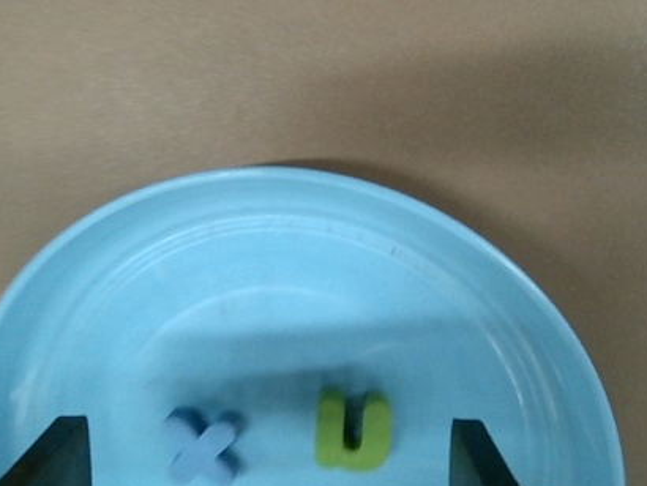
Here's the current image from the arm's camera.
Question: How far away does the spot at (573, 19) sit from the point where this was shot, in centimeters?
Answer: Maybe 17.1 cm.

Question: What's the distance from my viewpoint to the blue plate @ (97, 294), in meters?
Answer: About 0.194 m.

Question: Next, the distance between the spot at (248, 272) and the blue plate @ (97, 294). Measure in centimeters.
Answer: 4.9 cm or so.

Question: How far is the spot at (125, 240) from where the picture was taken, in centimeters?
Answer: 18.4 cm, roughly.

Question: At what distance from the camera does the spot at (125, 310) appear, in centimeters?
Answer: 19.7 cm, roughly.

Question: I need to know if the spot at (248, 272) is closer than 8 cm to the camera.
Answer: no

